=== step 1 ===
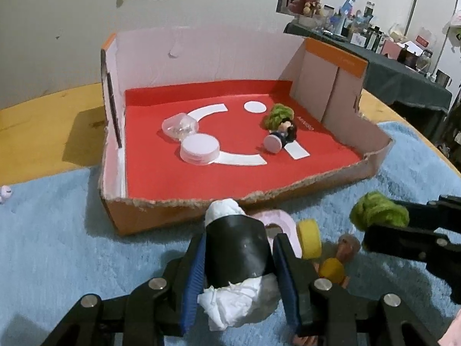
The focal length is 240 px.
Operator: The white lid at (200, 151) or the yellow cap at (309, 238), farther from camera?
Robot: white lid
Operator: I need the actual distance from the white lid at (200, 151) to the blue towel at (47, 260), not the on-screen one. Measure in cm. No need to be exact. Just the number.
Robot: 17
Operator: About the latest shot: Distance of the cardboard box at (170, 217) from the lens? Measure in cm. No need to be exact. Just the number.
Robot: 15
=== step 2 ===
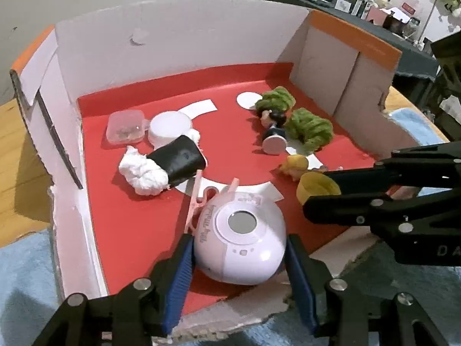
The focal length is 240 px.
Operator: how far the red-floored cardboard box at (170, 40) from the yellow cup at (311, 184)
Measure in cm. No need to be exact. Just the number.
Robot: 18
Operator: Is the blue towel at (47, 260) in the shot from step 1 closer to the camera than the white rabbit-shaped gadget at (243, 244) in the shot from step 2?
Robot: nope
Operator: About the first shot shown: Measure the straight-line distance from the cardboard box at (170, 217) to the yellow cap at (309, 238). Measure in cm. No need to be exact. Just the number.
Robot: 10
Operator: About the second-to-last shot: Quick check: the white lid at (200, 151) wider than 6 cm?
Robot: nope
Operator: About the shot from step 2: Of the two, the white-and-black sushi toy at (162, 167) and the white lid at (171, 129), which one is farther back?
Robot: white lid
